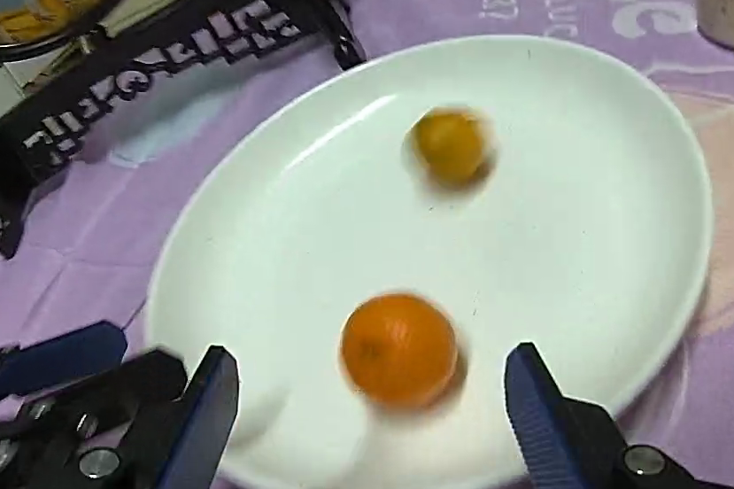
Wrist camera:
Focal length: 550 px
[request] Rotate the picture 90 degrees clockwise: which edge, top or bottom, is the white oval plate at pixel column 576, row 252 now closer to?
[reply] Bottom
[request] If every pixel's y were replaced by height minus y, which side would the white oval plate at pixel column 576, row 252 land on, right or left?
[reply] Right
